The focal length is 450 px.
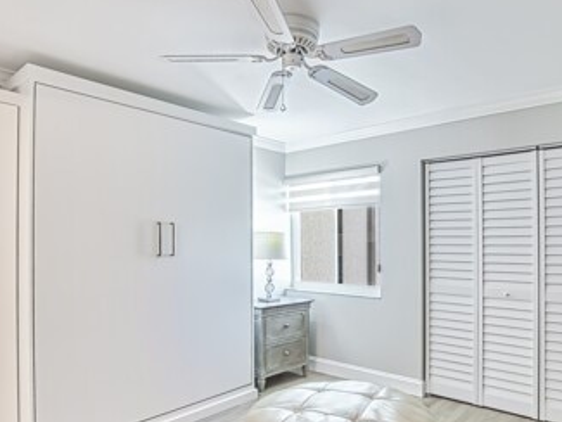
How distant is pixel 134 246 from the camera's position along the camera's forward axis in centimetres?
307

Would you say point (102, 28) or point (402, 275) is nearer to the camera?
point (102, 28)

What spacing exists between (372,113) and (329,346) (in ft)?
7.42

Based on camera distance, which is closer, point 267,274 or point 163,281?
point 163,281

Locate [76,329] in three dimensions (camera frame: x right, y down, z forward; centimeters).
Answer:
(-121, 72, 278)

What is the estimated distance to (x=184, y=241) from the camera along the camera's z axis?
334 centimetres

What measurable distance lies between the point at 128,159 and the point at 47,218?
2.04ft

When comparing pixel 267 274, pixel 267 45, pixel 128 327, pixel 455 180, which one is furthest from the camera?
pixel 267 274

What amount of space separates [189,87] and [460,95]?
1947 mm

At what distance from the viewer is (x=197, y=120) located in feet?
11.4

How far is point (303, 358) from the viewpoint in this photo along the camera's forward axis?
14.0 ft

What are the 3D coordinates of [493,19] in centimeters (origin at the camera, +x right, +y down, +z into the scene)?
(103, -92, 214)

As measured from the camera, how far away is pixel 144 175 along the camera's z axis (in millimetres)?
3141

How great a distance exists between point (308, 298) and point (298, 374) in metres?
0.76

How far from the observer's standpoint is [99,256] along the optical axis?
2902 mm

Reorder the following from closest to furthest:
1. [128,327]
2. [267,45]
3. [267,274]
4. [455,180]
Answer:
[267,45]
[128,327]
[455,180]
[267,274]

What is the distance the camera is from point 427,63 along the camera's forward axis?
8.78 ft

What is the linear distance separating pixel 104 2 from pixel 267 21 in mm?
862

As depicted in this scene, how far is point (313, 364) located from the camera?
445 cm

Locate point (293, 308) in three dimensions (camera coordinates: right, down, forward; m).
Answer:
(0.13, 0.93, 4.21)

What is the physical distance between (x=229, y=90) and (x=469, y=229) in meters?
2.13

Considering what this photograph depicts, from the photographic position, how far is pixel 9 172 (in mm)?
2762

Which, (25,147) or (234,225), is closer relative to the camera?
(25,147)
